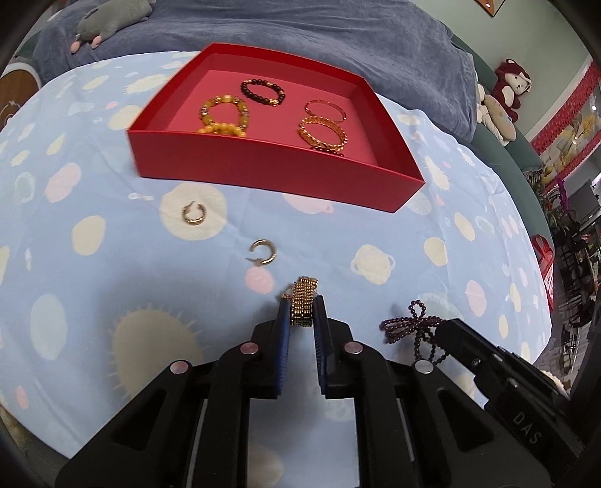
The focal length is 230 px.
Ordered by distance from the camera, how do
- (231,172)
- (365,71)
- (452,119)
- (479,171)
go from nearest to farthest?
(231,172), (479,171), (365,71), (452,119)

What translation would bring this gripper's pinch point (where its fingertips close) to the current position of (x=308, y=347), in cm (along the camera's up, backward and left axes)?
(-3.1, -0.6, -0.5)

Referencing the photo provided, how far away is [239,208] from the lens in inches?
6.57

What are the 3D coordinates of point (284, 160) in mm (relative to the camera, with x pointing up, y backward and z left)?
(58, -153, 11)

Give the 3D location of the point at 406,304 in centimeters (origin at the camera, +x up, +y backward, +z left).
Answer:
(-5.0, -17.3, -8.7)

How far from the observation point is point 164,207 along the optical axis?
0.147 m

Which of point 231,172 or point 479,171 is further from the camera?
point 479,171

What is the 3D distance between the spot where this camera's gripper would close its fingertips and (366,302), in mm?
59

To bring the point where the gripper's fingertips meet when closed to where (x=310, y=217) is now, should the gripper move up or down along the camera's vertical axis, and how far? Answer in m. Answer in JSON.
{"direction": "up", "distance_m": 0.055}

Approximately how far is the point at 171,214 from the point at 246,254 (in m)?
0.064

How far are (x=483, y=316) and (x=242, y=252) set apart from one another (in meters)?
0.269

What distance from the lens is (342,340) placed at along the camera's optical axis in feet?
0.273

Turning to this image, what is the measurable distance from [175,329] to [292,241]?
0.328ft

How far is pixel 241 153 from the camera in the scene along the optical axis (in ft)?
0.473

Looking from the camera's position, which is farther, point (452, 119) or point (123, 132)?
point (452, 119)

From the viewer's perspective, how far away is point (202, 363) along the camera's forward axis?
11.2 centimetres

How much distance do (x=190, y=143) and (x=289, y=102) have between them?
0.185 m

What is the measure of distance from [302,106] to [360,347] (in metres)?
0.292

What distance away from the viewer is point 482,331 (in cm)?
18.9

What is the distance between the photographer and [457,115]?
858 millimetres

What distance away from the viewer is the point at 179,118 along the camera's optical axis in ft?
0.628

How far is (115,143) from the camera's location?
0.514ft

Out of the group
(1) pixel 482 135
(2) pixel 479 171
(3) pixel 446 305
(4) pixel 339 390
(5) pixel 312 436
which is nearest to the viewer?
(4) pixel 339 390

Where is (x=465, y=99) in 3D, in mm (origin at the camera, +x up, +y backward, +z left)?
(829, -873, -941)

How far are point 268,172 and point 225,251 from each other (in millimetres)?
65

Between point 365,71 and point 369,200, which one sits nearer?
point 369,200

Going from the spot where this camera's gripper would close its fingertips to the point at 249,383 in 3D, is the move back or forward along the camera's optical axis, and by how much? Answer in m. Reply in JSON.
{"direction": "back", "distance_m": 0.067}
